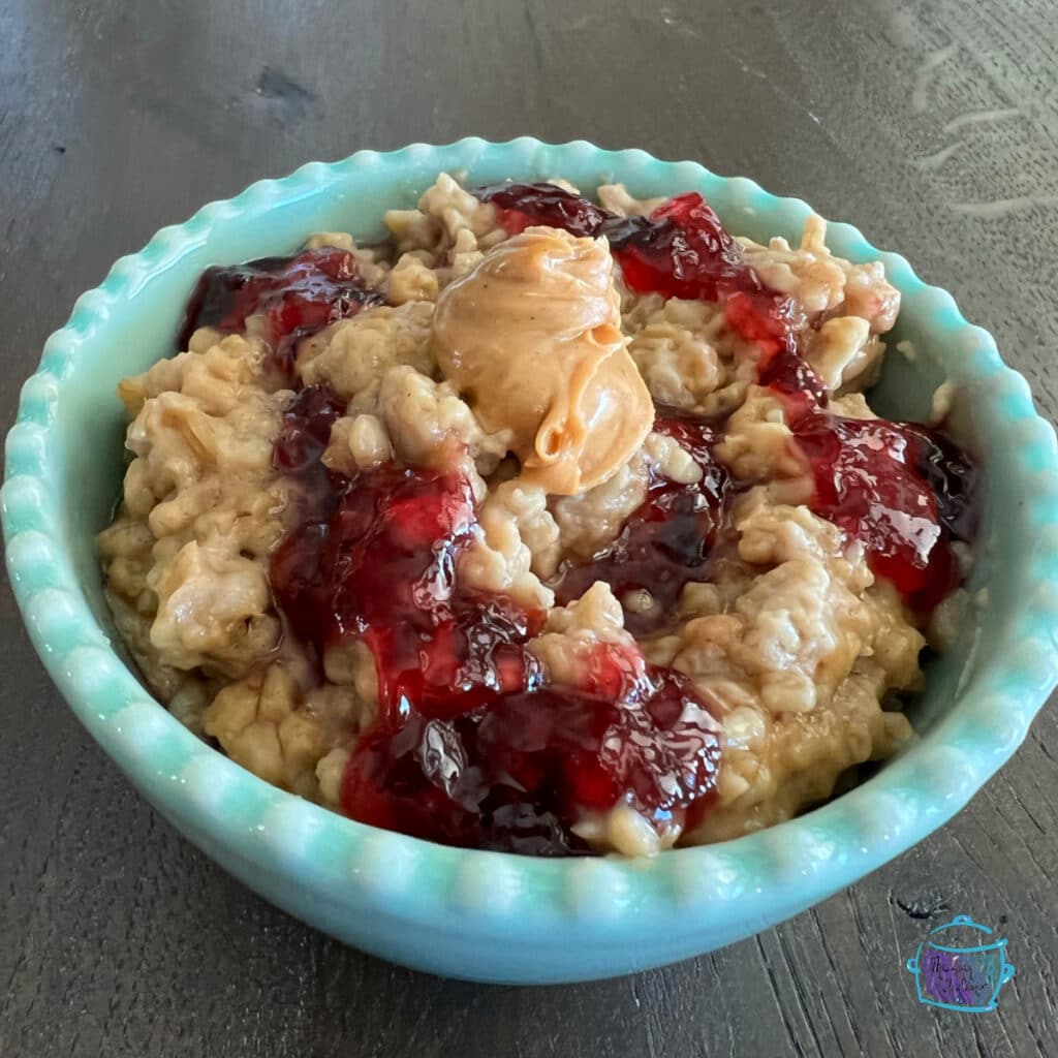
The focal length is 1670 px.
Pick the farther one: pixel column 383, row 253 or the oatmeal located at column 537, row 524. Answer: pixel column 383, row 253
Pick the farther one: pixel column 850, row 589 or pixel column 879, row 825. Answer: pixel column 850, row 589
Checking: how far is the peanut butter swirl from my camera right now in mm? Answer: 224
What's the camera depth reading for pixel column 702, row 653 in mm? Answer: 216
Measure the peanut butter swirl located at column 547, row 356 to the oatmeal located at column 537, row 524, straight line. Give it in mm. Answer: 22
